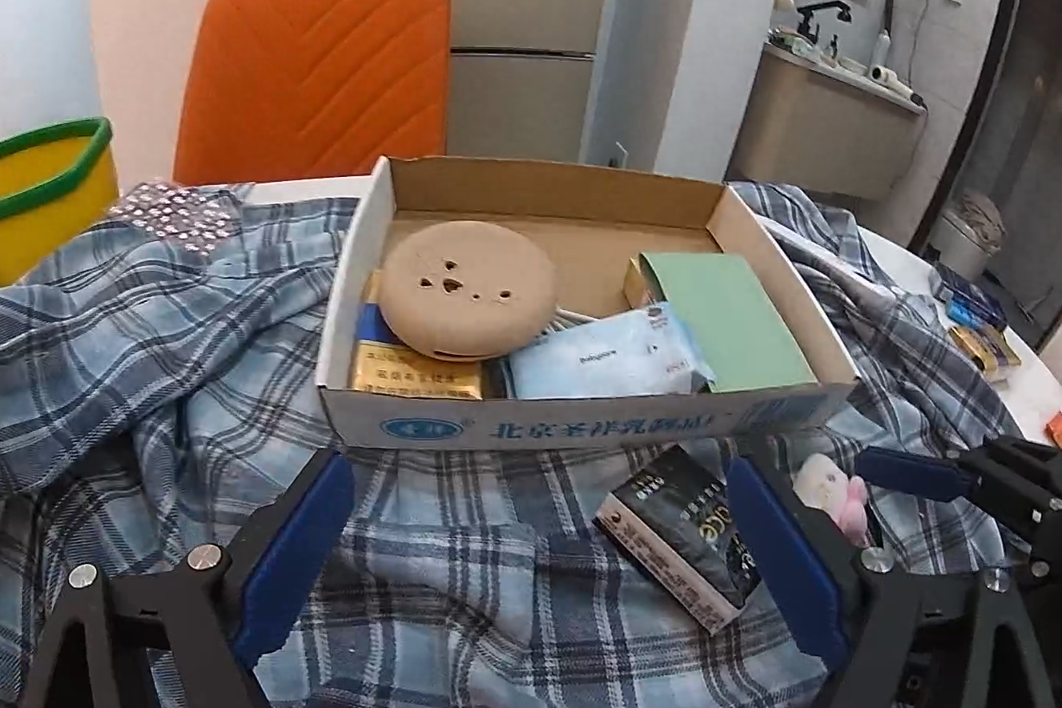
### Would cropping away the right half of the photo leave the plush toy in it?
no

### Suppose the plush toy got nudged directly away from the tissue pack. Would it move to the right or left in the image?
right

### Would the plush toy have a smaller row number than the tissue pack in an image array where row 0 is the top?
no

